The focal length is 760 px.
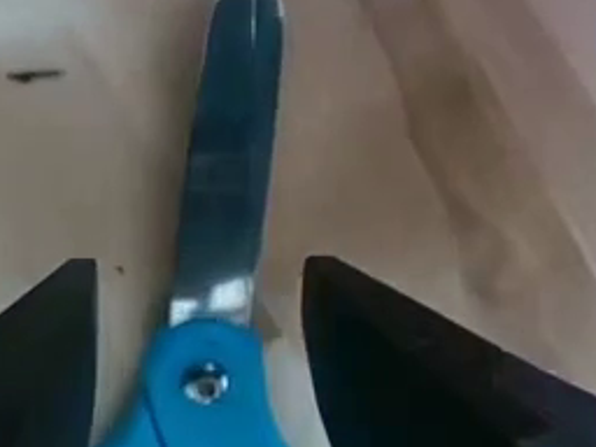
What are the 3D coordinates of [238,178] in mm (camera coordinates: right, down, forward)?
(-8, -6, 102)

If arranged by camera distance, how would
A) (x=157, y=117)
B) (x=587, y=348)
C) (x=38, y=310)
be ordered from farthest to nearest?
(x=587, y=348)
(x=157, y=117)
(x=38, y=310)

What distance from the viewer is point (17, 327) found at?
0.08 meters

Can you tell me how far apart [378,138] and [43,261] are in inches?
2.02

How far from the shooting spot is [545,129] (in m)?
0.12

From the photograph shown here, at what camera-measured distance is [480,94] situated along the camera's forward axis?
112 millimetres

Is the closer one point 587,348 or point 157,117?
point 157,117

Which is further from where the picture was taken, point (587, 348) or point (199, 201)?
point (587, 348)

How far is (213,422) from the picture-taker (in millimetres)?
112

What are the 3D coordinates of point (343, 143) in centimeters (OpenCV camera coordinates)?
(0.6, -1.1, 11.0)

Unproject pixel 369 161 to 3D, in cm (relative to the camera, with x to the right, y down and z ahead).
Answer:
(1.0, -0.9, 11.2)

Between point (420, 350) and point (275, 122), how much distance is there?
0.126ft

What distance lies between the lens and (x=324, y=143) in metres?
0.11

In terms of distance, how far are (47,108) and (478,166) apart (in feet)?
0.20

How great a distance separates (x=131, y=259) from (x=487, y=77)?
56mm

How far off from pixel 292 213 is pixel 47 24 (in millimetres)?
44

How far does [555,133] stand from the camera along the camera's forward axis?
116 millimetres

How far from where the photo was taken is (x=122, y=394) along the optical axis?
0.378ft

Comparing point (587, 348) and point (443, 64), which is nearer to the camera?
point (443, 64)

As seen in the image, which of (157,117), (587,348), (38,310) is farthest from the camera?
(587,348)

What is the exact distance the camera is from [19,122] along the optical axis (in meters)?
0.10

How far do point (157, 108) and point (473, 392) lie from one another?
55mm

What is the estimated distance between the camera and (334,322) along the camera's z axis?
0.10 meters
